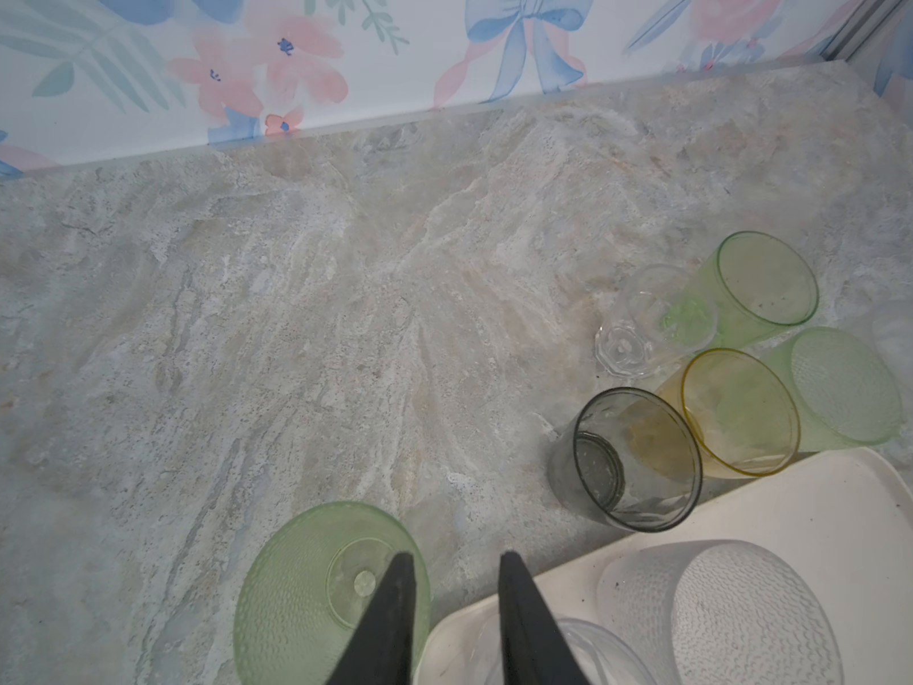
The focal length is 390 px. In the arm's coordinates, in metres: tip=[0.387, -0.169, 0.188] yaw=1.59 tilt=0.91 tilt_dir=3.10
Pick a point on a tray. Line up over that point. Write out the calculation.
Tray: at (836, 515)
Going straight down, the gripper lands at: (437, 556)
Gap right in the picture ≈ 0.299 m
Gap up in the picture ≈ 0.022 m
Picture right, in the arm's axes = (cos(yaw), sin(yaw)) = (cos(1.59), sin(1.59)) = (-0.019, 1.000)
Picture up, in the arm's axes = (-sin(yaw), cos(yaw)) = (-1.000, -0.019)
Move = gap right × picture right + gap up × picture up = 0.299 × (-0.019, 1.000) + 0.022 × (-1.000, -0.019) = (-0.028, 0.299) m
Goal = tip + move = (0.387, -0.169) + (-0.028, 0.299) = (0.359, 0.130) m
Length of the move = √((-0.028)² + 0.299²) = 0.300 m
Lined up before the move (within 0.02 m)? 0.300 ≥ 0.02, so no
